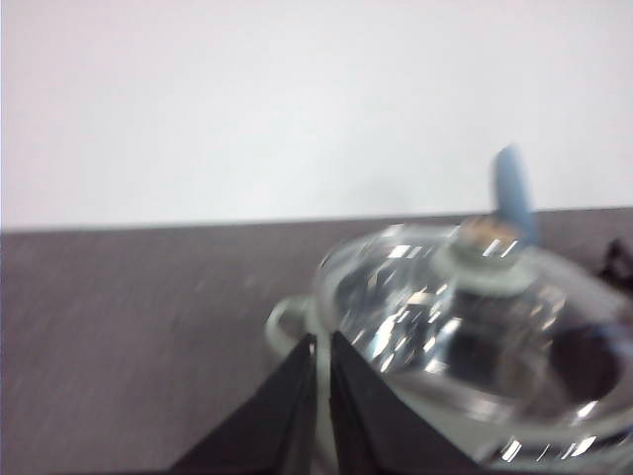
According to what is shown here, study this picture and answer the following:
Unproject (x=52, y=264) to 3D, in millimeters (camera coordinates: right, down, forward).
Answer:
(-374, 38, 612)

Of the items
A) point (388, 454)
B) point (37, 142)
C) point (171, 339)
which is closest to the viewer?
point (388, 454)

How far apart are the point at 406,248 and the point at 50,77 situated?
53.4 cm

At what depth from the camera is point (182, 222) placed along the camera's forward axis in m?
0.751

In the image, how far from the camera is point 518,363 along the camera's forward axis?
41.9 centimetres

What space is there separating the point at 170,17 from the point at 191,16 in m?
0.027

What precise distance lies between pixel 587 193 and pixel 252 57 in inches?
29.51

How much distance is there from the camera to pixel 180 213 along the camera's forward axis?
2.441 ft

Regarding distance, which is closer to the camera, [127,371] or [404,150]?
[127,371]

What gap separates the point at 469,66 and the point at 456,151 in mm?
147

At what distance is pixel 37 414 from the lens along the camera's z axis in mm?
386

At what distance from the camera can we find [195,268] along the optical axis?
0.630 m

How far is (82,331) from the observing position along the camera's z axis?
1.615 feet

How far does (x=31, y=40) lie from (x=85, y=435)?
0.506 m

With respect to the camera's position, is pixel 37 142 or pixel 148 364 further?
pixel 37 142

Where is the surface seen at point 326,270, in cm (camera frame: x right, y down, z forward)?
(-0.2, 2.8, 36.7)

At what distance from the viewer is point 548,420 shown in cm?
24.7

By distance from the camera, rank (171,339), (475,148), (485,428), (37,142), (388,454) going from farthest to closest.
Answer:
(475,148)
(37,142)
(171,339)
(485,428)
(388,454)

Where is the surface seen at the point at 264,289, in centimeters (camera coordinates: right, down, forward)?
(-8.6, 7.0, 59.3)

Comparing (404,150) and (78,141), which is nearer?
(78,141)

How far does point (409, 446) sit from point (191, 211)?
0.720 m

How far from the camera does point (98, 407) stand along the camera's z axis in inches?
15.72

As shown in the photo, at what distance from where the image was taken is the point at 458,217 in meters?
0.879
